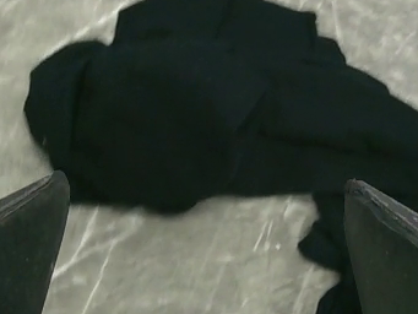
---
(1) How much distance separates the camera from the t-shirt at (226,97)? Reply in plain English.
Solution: That's 308 mm.
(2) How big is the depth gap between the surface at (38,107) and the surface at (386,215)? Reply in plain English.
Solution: Looks like 194 mm.
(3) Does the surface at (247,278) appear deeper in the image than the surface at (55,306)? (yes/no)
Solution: Yes.
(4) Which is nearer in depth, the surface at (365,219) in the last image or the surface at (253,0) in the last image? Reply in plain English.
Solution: The surface at (365,219) in the last image, it seems.
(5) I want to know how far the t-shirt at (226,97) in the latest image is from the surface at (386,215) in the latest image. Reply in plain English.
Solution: Best guess: 204 mm.
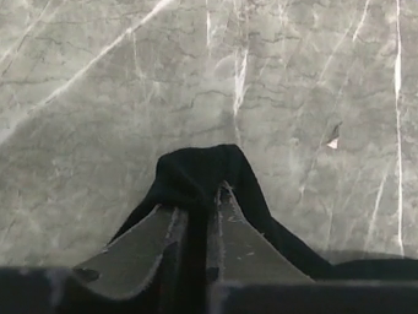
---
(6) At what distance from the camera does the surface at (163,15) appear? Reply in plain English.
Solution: The surface at (163,15) sits about 214 mm away.
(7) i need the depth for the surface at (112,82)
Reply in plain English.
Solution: Around 206 mm.
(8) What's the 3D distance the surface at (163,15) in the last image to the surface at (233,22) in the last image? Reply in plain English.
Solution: Close to 35 mm.
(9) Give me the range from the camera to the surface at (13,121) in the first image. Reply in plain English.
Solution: Roughly 323 mm.
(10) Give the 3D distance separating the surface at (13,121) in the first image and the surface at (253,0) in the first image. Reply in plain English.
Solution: The distance is about 236 mm.
